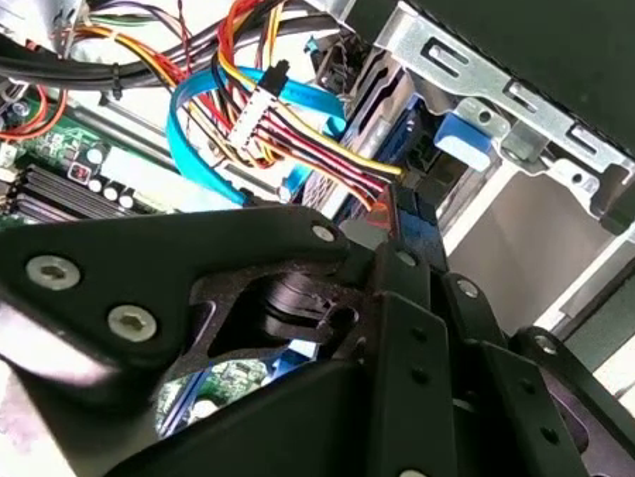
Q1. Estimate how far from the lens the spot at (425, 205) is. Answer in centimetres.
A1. 15.6 cm

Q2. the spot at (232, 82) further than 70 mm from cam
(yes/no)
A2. Yes

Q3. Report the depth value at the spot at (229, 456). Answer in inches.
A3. 2.6 in

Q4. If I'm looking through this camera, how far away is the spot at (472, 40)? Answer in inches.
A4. 5.2 in

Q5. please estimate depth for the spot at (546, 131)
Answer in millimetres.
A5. 147 mm

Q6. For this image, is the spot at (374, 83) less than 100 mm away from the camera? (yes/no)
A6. No

